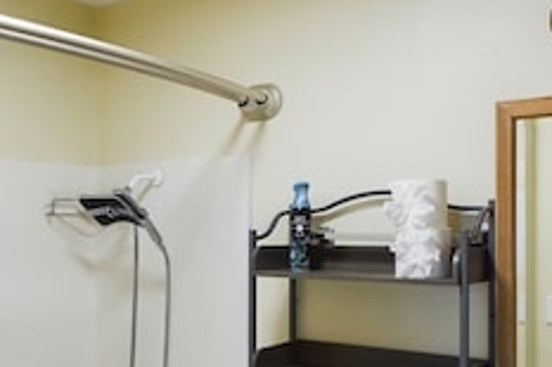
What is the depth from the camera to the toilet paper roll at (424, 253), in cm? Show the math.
Edges: (391, 248), (450, 248)
Physical span across the view ≈ 14.1 cm
Span in the image = 450 - 391 = 59 px
Focal length ≈ 650 px
Distance = focal length × physical span / span in the image = 650 × 14.1 / 59 = 155.3 cm
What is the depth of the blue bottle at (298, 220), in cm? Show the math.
Edges: (300, 181), (299, 270)
Physical span across the view ≈ 25.0 cm
Span in the image = √((300 - 299)² + (270 - 181)²) = 89 px
Distance = focal length × physical span / span in the image = 650 × 25.0 / 89 = 182.6 cm
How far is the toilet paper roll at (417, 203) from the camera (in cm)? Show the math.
Edges: (386, 204), (447, 204)
Physical span across the view ≈ 14.9 cm
Span in the image = 447 - 386 = 61 px
Distance = focal length × physical span / span in the image = 650 × 14.9 / 61 = 158.8 cm
